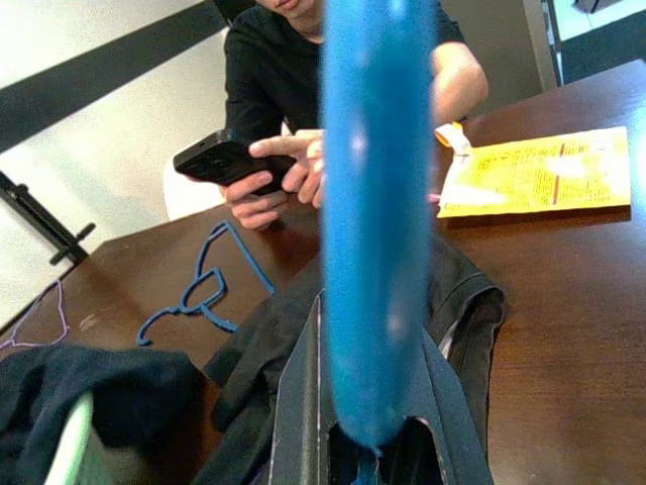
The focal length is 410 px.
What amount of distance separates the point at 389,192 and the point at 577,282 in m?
0.280

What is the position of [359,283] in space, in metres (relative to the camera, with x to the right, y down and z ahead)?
(0.005, 0.006, 0.053)

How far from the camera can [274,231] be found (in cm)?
57.4

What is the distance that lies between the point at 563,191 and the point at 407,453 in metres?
0.337

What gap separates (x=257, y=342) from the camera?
1.061 feet

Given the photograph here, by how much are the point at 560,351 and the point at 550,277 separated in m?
0.061

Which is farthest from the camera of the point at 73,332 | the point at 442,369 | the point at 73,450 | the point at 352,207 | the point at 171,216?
the point at 171,216

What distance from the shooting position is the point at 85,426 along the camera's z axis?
24.4 centimetres

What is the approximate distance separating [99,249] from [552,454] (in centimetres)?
105.5

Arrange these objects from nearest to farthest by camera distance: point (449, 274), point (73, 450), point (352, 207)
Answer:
point (352, 207), point (73, 450), point (449, 274)

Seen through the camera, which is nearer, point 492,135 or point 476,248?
point 476,248

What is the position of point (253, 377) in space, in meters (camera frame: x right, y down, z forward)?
(-0.050, 0.102, 0.297)

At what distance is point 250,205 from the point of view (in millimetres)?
485

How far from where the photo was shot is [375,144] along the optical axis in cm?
4.6

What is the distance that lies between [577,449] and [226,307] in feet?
1.192

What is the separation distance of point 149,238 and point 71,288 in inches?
7.47

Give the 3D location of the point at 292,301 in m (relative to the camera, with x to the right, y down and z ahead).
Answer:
(-0.027, 0.056, 0.353)

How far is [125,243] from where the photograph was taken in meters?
0.943

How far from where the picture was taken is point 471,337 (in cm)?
26.8

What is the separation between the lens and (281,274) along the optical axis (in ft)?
1.541

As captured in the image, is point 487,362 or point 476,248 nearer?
point 487,362

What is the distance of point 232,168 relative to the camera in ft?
1.407

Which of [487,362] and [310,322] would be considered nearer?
[310,322]
